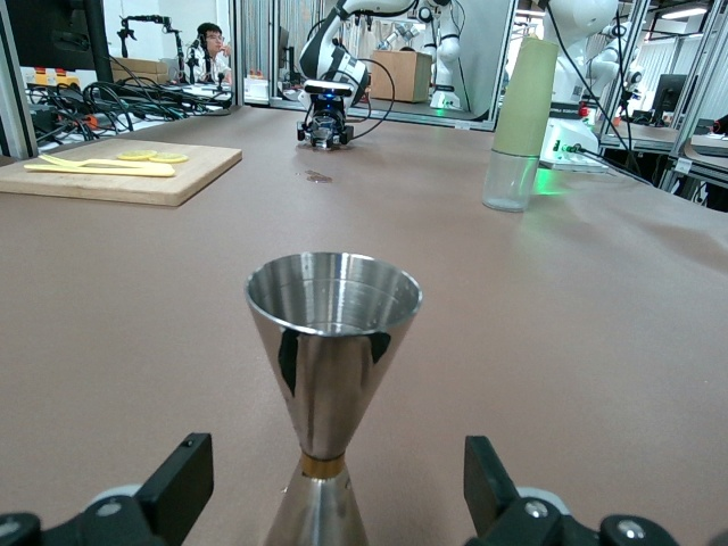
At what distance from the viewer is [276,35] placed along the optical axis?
2.25m

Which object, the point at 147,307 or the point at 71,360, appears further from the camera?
the point at 147,307

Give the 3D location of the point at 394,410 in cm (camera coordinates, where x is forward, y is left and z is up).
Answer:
(24.5, -1.5, -7.4)

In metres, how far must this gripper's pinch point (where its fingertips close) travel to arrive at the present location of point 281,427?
0.07

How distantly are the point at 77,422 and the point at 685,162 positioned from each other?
2.13m

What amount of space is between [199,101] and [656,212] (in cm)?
146.5

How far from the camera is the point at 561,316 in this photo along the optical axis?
1.208 ft

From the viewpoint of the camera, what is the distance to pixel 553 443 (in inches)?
9.20

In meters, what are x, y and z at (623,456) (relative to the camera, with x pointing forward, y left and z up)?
(0.229, -0.134, -0.094)

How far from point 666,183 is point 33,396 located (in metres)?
2.17

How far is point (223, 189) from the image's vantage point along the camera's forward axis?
0.63m

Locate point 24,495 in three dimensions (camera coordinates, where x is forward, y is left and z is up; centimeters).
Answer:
(17.8, 13.9, -8.8)

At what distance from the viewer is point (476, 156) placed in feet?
3.79

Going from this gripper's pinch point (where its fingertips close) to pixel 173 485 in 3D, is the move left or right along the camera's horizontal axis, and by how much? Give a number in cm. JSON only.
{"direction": "left", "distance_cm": 4.3}

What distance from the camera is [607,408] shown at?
0.26 metres

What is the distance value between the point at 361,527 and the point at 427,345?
0.16 metres

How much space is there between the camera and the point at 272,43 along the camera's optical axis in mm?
2254

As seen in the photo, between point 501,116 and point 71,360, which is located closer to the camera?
point 71,360

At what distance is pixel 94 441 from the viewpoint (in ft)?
0.67

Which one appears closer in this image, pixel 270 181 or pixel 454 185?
pixel 270 181

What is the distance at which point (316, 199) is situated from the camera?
624 mm

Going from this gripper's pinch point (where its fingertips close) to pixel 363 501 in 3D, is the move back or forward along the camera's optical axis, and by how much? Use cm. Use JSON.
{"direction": "forward", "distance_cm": 2.7}

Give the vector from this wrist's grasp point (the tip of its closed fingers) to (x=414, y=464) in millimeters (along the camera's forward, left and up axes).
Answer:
(48, -33, -28)

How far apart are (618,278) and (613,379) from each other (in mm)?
206

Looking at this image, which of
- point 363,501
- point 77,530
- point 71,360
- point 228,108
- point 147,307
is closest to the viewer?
point 77,530

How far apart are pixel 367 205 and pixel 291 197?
0.352 feet

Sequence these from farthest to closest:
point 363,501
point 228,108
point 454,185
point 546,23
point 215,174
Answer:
point 228,108
point 546,23
point 454,185
point 215,174
point 363,501
